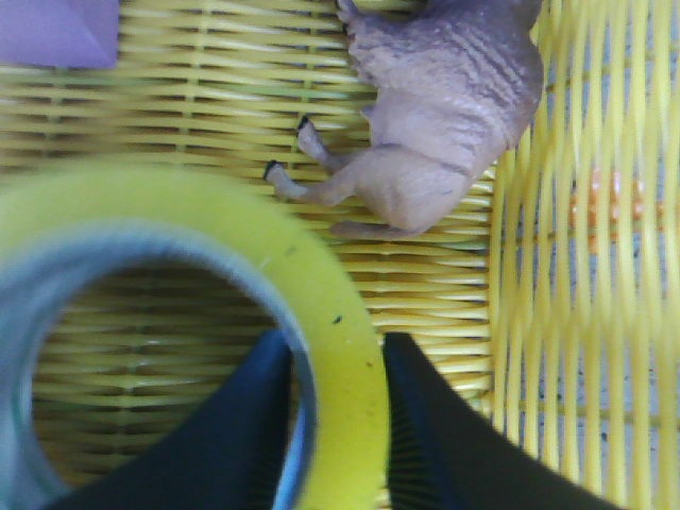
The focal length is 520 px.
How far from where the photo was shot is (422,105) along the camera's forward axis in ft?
0.462

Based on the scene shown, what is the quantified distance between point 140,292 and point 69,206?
56 mm

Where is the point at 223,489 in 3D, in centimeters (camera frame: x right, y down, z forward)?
(-1.3, 2.9, 6.2)

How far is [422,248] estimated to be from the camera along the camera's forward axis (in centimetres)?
16.6

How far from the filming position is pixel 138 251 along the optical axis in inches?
4.51

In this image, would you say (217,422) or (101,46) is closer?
(217,422)

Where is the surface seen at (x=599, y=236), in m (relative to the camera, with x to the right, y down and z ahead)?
(0.070, -0.002, 0.140)

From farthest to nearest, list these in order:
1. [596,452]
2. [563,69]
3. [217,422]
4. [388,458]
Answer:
1. [563,69]
2. [596,452]
3. [388,458]
4. [217,422]

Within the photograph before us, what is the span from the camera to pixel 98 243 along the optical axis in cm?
10.9

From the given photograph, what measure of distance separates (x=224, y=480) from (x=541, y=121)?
138 mm

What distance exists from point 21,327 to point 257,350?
70 mm

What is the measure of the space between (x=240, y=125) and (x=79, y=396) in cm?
9.4

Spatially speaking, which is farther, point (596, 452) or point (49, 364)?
point (49, 364)

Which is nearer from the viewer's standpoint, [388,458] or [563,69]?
[388,458]

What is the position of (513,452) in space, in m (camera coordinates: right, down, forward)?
(0.022, 0.027, 0.067)

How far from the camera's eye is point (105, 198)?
0.355ft

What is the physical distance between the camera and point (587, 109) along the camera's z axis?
0.147 metres

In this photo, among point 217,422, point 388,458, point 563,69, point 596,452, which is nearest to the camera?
point 217,422

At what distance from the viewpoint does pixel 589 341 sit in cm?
13.9

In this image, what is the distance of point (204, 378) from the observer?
160mm

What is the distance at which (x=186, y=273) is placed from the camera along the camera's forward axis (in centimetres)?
16.0

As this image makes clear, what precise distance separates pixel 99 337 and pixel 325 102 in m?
0.100
